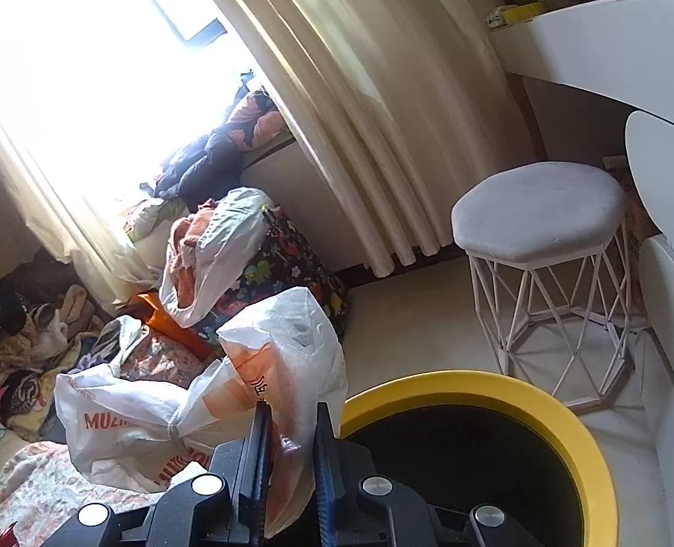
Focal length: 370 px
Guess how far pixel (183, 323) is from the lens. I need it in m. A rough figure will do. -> 1.06 metres
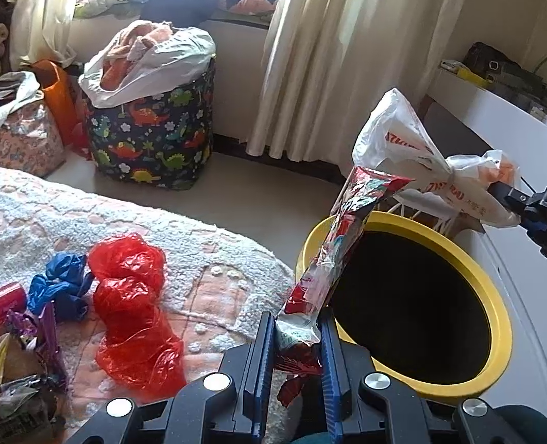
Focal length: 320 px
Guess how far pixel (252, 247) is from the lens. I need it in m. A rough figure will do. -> 0.36 metres
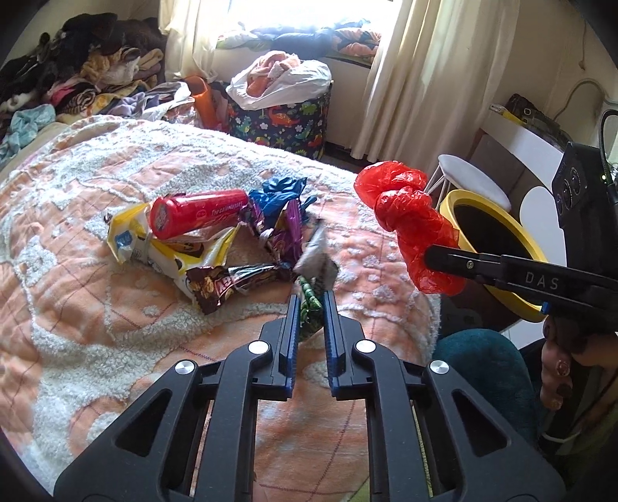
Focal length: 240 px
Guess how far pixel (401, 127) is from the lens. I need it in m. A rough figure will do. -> 1.10 metres
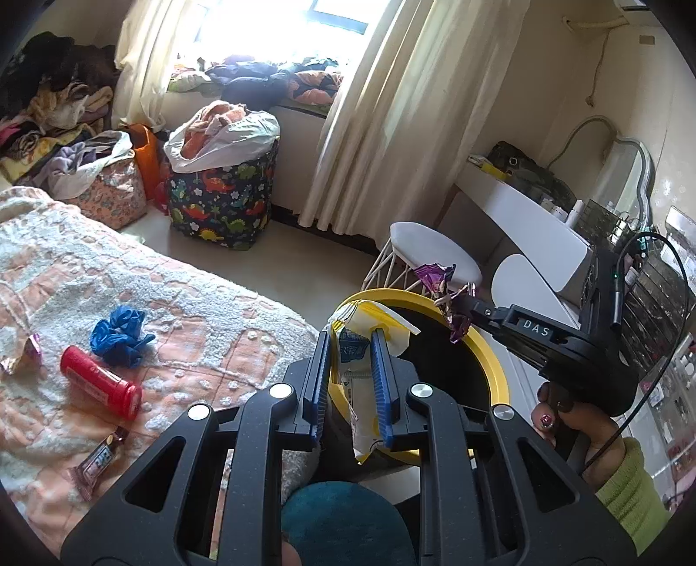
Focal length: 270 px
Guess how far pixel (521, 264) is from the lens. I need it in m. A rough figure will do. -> 0.64 metres
